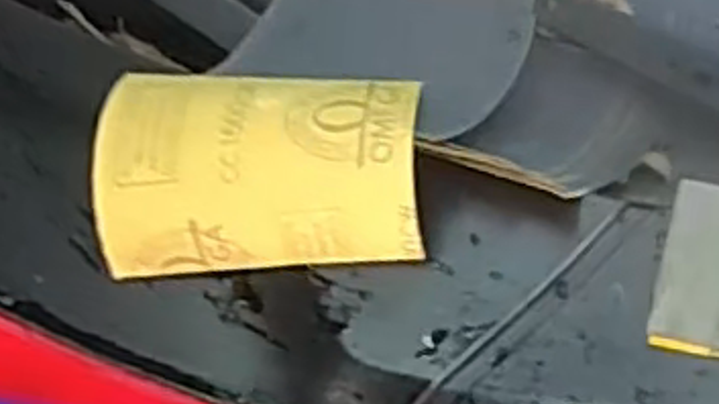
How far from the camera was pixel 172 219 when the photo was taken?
0.502m

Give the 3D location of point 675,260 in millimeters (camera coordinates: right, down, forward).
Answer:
(127, 23, 461)

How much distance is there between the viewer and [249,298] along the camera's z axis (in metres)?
0.501

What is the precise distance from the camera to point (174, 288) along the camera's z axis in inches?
20.26

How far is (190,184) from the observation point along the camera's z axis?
1.638ft

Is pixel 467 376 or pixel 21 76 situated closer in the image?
pixel 467 376

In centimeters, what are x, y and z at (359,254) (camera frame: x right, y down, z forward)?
(0.0, 2.2, 48.6)

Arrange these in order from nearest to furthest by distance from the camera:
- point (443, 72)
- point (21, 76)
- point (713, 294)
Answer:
1. point (713, 294)
2. point (443, 72)
3. point (21, 76)

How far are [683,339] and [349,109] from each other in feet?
0.553

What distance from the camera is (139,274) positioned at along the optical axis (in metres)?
0.516

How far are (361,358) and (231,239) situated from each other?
79mm

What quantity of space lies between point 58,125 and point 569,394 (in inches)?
11.47

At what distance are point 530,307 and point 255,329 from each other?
11.7 centimetres

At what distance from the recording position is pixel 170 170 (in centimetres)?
50.3

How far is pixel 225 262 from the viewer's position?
0.507 metres

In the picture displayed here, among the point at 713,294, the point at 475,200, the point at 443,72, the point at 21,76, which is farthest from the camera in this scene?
the point at 21,76

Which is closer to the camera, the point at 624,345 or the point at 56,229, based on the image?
the point at 624,345

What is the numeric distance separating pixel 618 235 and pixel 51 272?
10.03 inches

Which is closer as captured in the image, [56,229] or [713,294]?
[713,294]

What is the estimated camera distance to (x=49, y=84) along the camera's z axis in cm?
60.1

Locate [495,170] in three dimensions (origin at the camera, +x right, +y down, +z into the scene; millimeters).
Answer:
(56, -13, 477)

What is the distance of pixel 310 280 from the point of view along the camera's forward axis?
49.8 cm

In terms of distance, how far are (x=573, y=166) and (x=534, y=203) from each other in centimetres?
3.5
